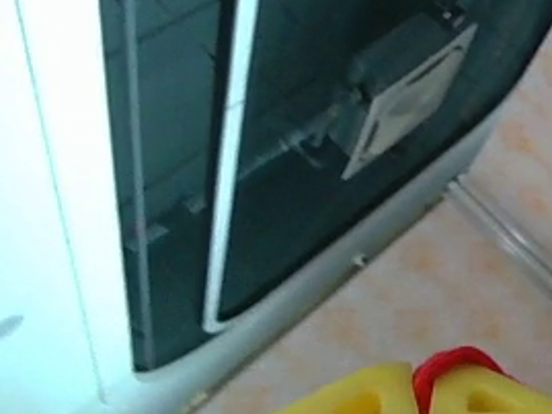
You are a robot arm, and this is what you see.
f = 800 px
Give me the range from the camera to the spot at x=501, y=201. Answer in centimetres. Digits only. 106.1
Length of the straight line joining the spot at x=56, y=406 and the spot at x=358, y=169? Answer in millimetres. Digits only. 2085
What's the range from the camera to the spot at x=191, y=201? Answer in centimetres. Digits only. 407.7
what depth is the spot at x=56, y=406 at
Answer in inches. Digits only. 159.6
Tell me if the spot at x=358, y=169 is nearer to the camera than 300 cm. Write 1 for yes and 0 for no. 0
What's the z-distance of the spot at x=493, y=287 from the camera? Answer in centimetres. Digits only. 105.0
